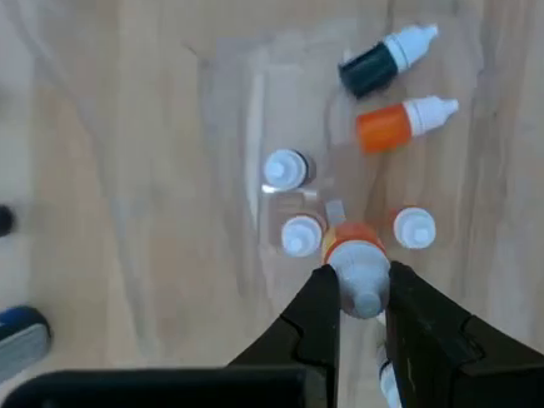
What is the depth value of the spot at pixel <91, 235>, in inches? approximately 9.1 in
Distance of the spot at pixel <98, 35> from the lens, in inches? approximately 8.9 in
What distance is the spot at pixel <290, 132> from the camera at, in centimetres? approximately 20.8 cm
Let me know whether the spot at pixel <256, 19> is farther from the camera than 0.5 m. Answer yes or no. no
